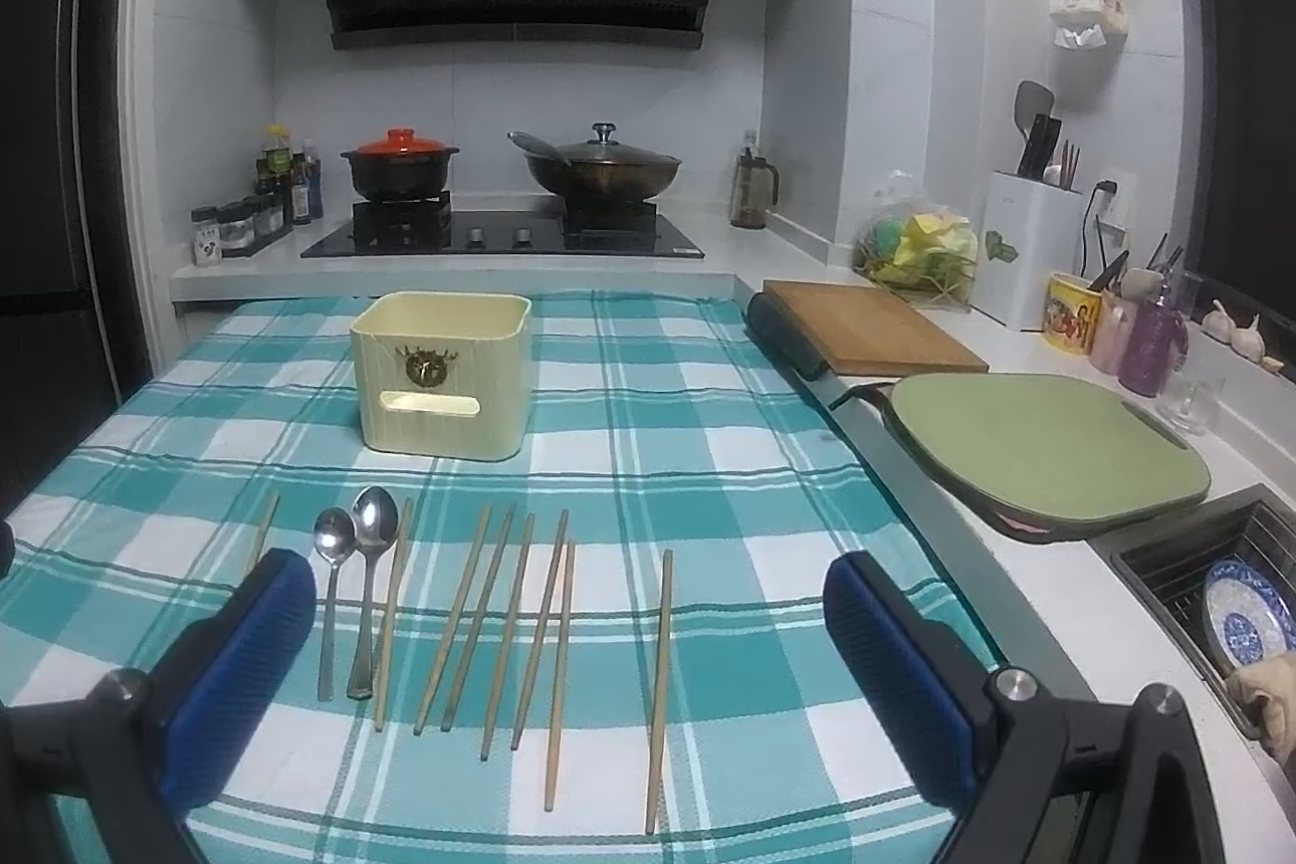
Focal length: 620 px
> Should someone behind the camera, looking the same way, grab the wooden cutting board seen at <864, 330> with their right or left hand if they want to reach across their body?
Left
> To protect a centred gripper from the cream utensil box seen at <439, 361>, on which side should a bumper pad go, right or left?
Left
